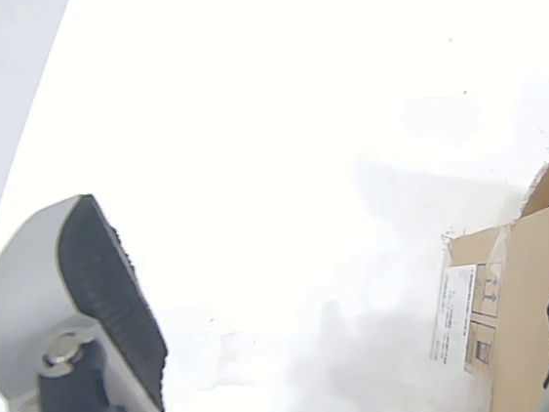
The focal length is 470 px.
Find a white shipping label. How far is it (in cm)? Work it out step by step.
Location: (458, 277)
Edge pixels: (447, 364), (459, 266)
Size in pixels = √((459 − 447)² + (364 − 266)²) = 99 px
Actual size ≈ 8.0 cm
Distance from the camera = focal length × actual size ÷ size in pixels = 470 × 8.0 ÷ 99 = 38.0 cm
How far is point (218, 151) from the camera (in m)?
0.424
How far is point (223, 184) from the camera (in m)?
0.420
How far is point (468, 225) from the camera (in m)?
0.425
